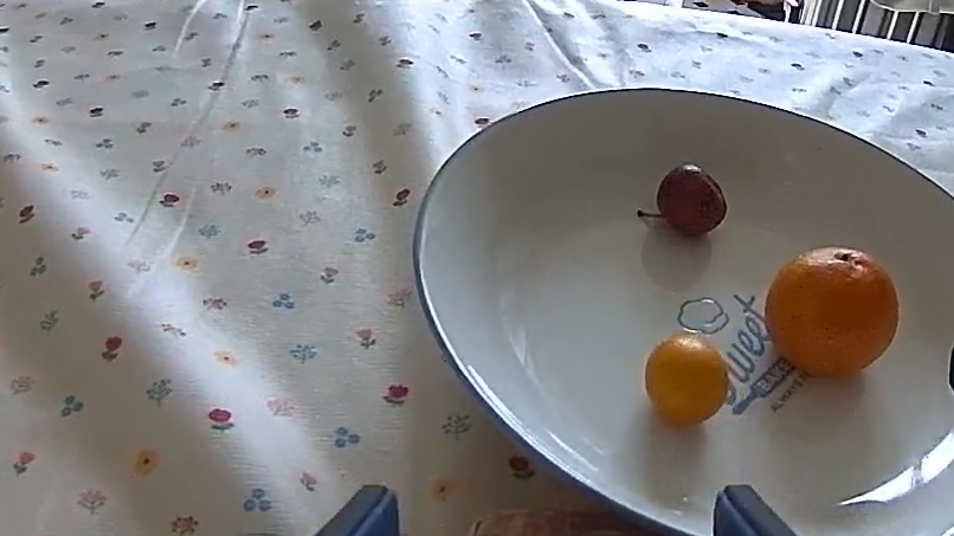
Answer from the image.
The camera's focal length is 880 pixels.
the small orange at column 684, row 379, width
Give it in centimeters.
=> The small orange at column 684, row 379: about 2.4 cm.
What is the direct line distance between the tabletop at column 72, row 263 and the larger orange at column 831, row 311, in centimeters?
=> Just about 23.8 cm.
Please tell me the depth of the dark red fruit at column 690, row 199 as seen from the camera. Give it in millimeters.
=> That's 303 mm.
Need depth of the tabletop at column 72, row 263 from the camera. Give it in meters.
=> It's roughly 0.251 m from the lens.
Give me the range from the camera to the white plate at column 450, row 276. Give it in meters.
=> Around 0.245 m.
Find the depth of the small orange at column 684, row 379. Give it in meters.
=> I'd say 0.242 m.
